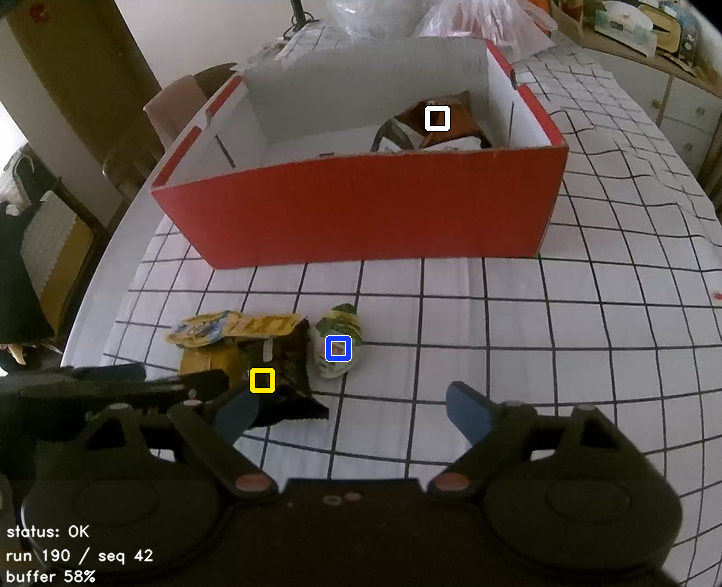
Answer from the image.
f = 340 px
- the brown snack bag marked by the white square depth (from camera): 0.262 m.
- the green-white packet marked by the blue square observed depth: 0.218 m.
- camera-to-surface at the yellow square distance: 0.199 m.
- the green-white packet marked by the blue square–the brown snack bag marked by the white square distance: 0.219 m.
